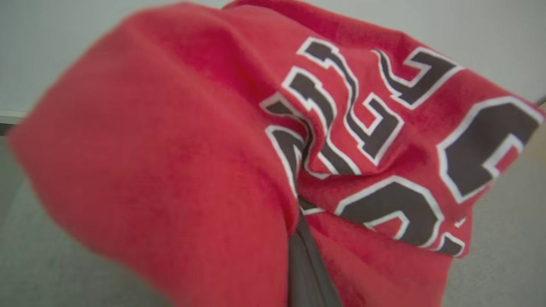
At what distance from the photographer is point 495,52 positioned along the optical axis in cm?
40.6

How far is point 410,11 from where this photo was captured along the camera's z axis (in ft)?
1.12

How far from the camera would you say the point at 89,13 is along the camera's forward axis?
275 millimetres

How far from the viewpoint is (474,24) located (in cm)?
37.4

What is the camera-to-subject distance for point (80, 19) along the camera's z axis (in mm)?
278

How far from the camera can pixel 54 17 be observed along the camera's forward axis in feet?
0.88

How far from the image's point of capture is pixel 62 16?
0.888 ft

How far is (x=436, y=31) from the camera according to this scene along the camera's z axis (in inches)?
14.73

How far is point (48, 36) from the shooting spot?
0.28 metres
